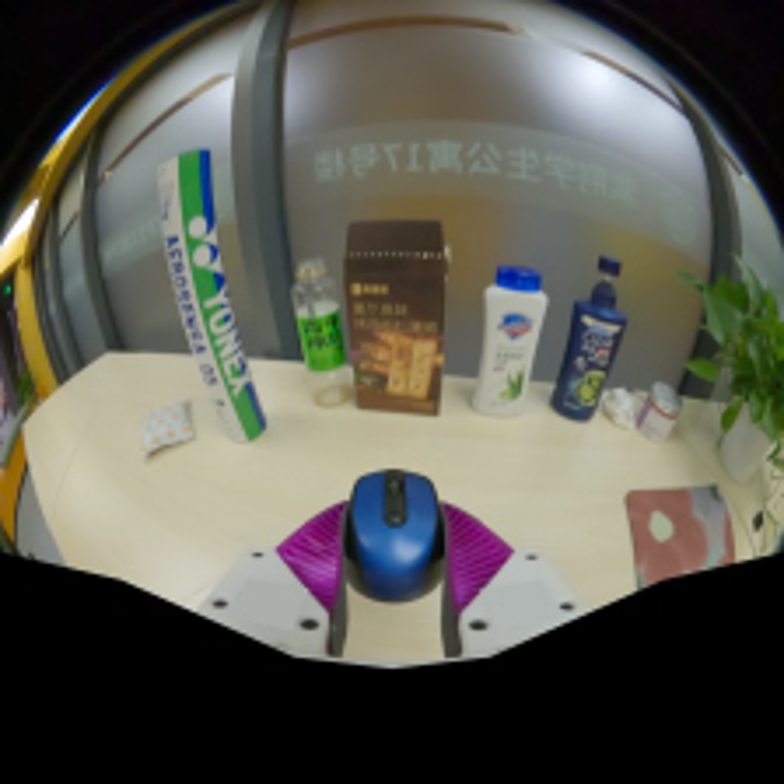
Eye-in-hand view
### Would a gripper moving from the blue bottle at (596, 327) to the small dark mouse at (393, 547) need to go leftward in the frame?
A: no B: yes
B

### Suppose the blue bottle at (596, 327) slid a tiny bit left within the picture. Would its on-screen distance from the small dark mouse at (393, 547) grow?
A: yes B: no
B

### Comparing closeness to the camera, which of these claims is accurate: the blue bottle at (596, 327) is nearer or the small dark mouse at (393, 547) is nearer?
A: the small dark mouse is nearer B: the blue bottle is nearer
A

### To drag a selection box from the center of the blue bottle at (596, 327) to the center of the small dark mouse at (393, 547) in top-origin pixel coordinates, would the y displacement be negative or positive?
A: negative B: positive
B

